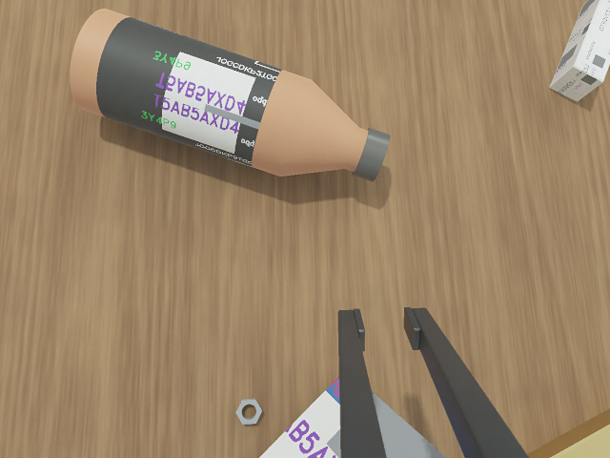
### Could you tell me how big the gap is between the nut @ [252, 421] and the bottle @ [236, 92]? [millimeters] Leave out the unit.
130

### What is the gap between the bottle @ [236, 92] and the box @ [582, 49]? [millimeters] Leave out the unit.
144

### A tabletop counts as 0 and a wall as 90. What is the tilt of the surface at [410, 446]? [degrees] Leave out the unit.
49

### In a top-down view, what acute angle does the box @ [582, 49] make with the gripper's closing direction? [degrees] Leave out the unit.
62

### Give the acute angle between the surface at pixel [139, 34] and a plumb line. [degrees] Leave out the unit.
71

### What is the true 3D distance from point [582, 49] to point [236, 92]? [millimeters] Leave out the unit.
242

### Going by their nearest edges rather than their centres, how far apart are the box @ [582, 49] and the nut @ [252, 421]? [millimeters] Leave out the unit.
297

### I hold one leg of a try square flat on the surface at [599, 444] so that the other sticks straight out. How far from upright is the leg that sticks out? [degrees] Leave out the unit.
0

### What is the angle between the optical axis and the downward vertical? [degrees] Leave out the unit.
15

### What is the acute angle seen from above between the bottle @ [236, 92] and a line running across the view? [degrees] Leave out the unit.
18

